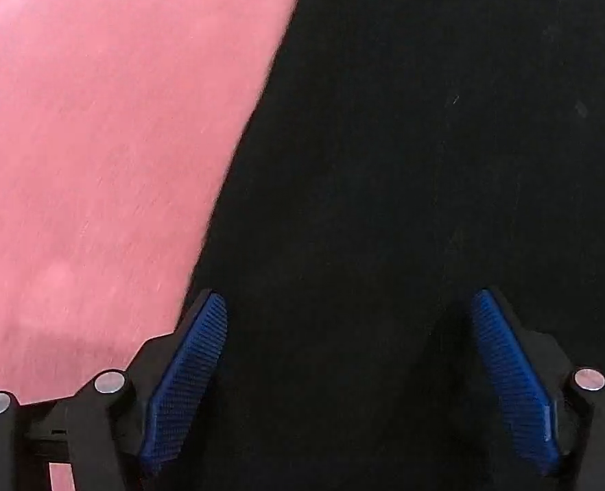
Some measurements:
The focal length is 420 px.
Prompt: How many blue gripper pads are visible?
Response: Two pads.

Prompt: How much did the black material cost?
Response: Can't tell from the photo.

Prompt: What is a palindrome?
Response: It is a word or phrase that reads the same forwards and backwards.

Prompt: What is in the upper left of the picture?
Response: It is a smooth pink surface that looks like fabric.

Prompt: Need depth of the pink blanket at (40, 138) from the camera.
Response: 15.1 cm

